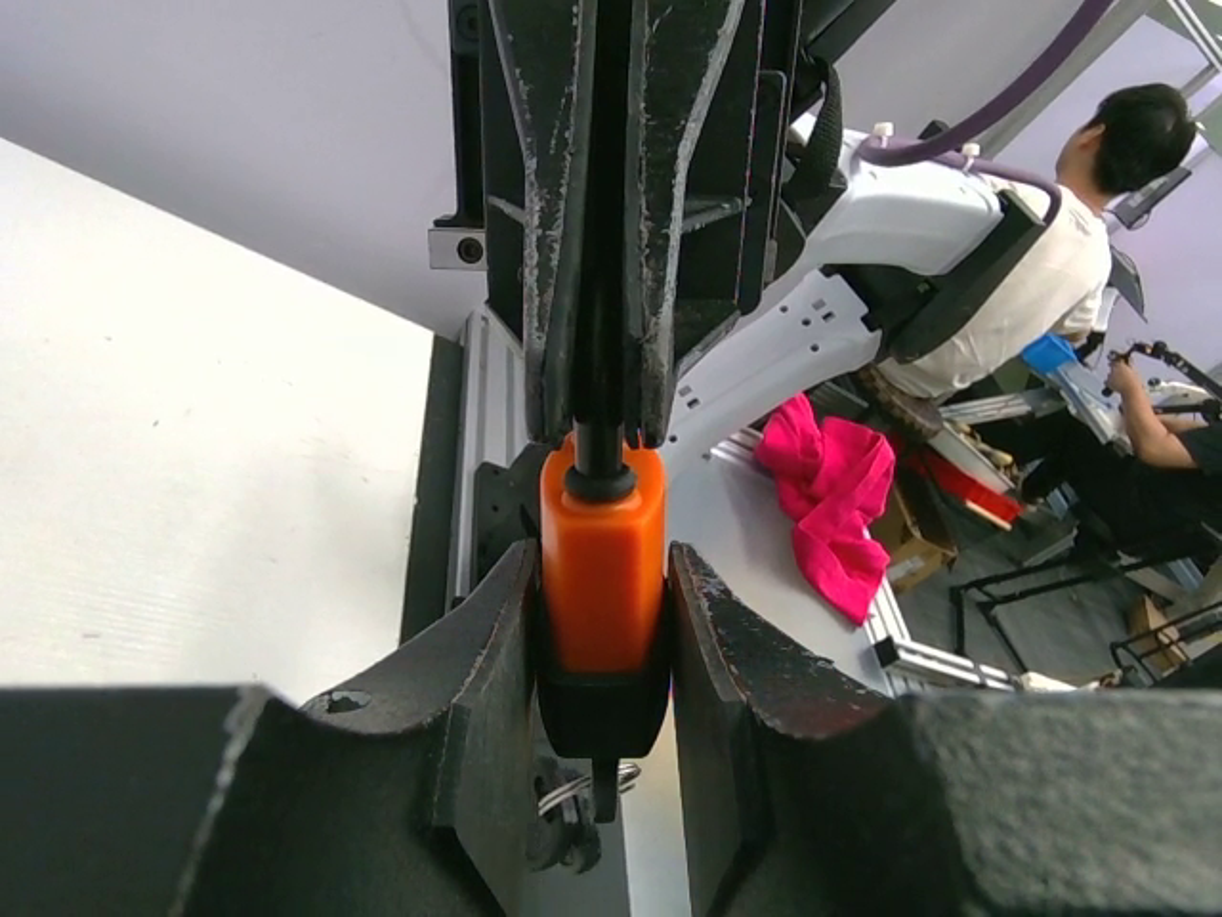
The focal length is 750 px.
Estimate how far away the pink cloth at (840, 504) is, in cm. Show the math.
Real size ≈ 12.1 cm
Edge pixels: (794, 523), (889, 486)
Apparent size = √((889 − 794)² + (523 − 486)²) = 102 px
Distance from the camera = focal length × real size ÷ apparent size = 750 × 12.1 ÷ 102 = 89.0 cm
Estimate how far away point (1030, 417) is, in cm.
294.8
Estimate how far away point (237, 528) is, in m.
0.474
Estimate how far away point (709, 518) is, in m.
0.801
